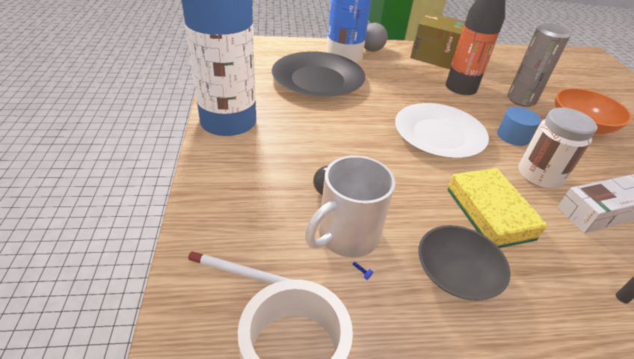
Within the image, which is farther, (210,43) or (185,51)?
(185,51)

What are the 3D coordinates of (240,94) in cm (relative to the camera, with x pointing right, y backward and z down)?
(-10.8, -56.8, -11.9)

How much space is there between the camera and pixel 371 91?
2.405 feet

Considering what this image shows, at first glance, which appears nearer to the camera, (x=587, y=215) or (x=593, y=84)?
(x=587, y=215)

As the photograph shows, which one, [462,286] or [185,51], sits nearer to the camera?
[462,286]

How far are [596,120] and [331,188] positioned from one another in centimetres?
56.9

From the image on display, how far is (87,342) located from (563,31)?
1276 millimetres

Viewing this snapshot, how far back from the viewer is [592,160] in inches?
24.59

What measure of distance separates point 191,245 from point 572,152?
1.590ft

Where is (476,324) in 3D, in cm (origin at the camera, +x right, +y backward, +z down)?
(16.0, -40.5, 14.6)

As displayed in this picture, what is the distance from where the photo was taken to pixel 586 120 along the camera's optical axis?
1.705ft

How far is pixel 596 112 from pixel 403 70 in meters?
0.349

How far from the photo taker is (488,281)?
1.434ft

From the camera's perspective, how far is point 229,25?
0.498m

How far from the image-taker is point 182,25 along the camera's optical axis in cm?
259.4

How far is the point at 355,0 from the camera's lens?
725 mm

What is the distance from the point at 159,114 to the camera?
185.3 cm
